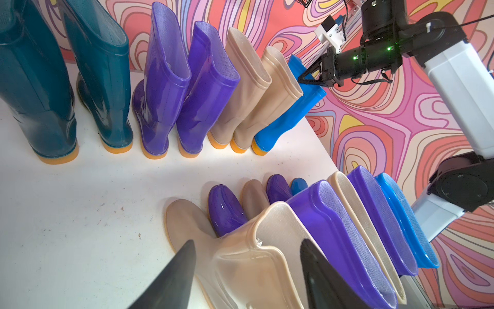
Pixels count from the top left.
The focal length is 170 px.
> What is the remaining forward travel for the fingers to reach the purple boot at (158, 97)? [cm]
approximately 22.6 cm
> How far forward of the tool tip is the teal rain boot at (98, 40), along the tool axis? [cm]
approximately 17.9 cm
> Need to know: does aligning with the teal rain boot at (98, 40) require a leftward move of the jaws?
yes
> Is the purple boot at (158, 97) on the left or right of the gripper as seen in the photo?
left
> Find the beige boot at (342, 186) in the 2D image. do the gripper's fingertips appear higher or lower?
lower
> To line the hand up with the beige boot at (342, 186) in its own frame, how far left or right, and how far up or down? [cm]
right 15.9 cm, down 9.1 cm
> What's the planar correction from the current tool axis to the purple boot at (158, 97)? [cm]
left 14.5 cm, up 3.5 cm
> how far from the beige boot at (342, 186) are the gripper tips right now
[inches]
approximately 9.9 in
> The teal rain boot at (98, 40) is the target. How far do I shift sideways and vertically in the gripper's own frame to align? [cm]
left 17.9 cm, up 10.6 cm
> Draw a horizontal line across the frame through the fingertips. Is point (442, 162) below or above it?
above
